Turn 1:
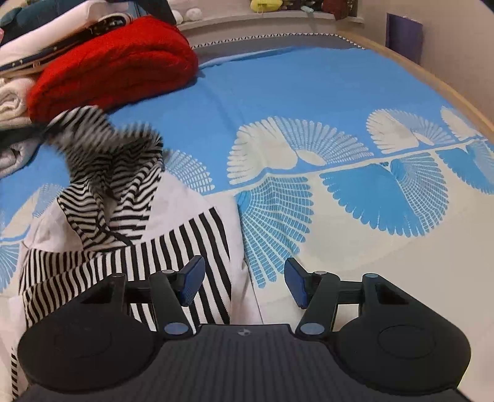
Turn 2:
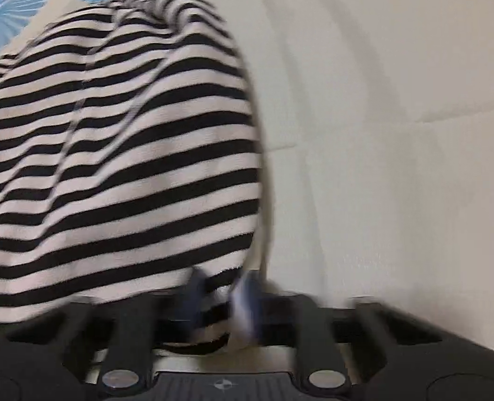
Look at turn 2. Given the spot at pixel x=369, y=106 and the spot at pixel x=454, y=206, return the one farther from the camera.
The more distant is the spot at pixel x=369, y=106.
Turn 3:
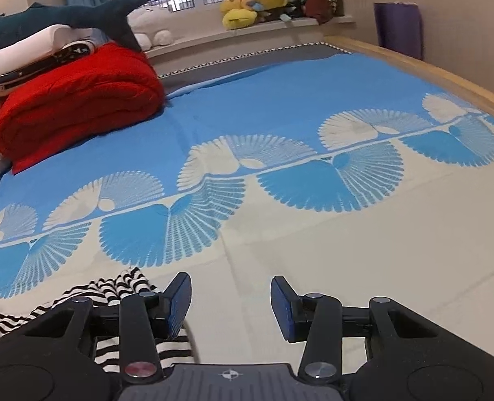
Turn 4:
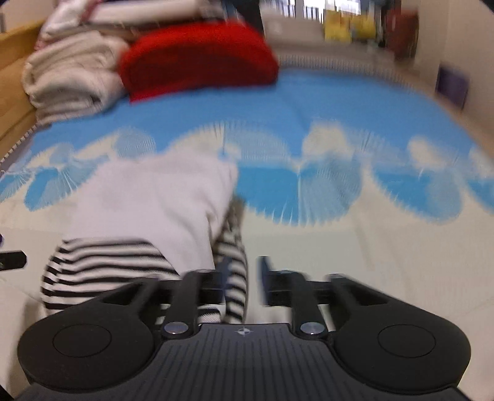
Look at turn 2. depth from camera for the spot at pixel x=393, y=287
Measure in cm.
It's about 17.7 centimetres away.
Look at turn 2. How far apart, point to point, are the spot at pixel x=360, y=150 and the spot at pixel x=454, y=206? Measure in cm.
Around 6.9 centimetres, point to point.
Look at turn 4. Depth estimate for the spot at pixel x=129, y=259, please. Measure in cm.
Depth: 22.1 centimetres.
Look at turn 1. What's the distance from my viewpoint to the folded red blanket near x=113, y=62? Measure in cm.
46.6 centimetres from the camera.
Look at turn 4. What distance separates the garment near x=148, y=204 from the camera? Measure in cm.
I'd estimate 27.3 centimetres.
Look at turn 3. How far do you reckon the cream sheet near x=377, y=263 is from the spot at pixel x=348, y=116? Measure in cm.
Around 42.5 centimetres.
